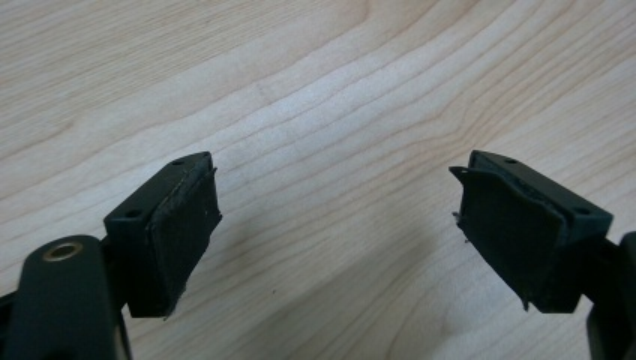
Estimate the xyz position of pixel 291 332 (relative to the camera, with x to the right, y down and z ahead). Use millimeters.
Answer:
(-8, 47, 100)

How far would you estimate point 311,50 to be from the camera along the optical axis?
5.26 inches

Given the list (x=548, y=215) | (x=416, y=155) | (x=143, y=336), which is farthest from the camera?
(x=416, y=155)

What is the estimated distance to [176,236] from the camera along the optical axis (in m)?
0.07

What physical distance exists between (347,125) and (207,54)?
64 mm

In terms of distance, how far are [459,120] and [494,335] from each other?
7.6cm

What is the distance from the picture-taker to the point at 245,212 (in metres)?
0.11

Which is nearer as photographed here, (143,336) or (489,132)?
(143,336)

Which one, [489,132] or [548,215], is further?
[489,132]

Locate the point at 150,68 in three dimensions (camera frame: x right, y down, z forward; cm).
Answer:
(-6.6, -4.4, 12.8)

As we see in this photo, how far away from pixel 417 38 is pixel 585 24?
77 millimetres

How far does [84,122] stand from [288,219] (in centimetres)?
8.5

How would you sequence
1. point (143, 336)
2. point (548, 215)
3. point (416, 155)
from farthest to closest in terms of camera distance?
point (416, 155) → point (143, 336) → point (548, 215)

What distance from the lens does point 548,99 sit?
13.0cm

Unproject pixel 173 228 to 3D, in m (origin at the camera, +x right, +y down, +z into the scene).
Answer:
(-0.033, 0.011, 0.074)

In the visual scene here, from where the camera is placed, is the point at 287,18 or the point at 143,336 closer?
the point at 143,336

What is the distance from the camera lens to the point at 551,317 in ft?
0.34

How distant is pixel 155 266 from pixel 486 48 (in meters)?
0.15

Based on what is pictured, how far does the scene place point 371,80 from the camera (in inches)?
5.13

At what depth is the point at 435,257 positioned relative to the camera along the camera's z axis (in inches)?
4.30

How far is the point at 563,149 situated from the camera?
12.4cm

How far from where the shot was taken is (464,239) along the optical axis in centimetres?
11.1

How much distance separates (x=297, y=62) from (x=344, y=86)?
22mm
